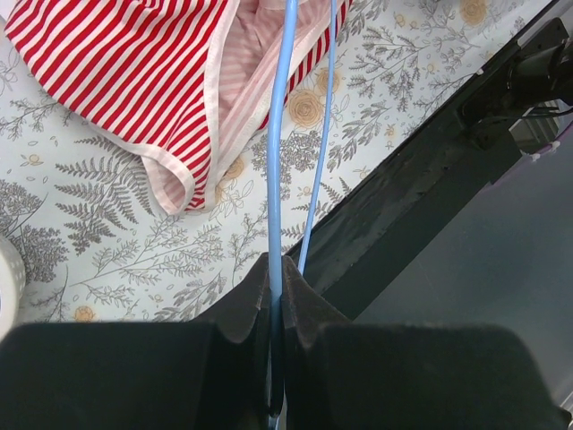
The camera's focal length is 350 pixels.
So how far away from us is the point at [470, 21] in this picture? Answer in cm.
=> 44.0 cm
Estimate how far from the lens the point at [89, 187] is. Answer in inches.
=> 13.6 in
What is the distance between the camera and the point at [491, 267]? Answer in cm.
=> 48.9 cm
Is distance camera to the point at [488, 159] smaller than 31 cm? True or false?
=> false
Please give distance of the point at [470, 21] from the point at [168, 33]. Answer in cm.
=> 37.8 cm
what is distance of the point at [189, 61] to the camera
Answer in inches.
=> 12.0 in
